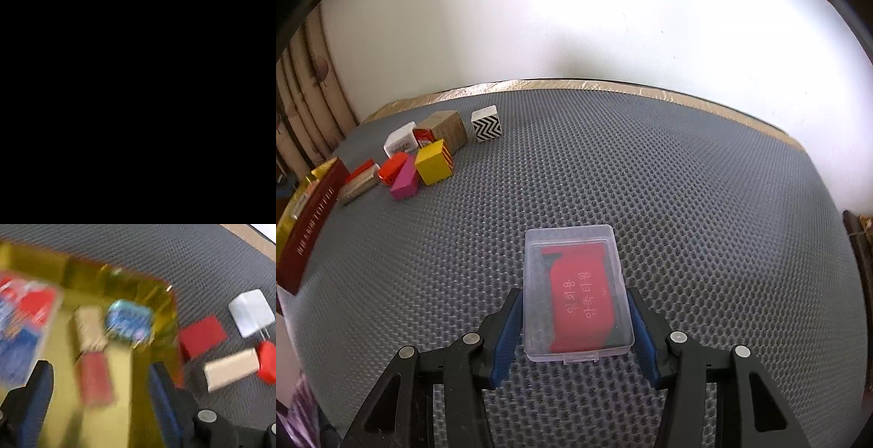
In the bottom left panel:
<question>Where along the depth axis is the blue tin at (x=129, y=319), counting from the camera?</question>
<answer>Around 205 millimetres.</answer>
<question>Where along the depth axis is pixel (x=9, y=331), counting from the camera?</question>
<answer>Around 150 millimetres.</answer>
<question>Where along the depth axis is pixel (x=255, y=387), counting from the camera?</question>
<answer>Around 270 millimetres.</answer>
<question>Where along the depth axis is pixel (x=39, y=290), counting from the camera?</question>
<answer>Around 171 millimetres.</answer>
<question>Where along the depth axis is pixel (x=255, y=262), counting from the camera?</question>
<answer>Around 368 millimetres.</answer>
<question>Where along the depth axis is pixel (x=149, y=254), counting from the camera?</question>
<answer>Around 284 millimetres.</answer>
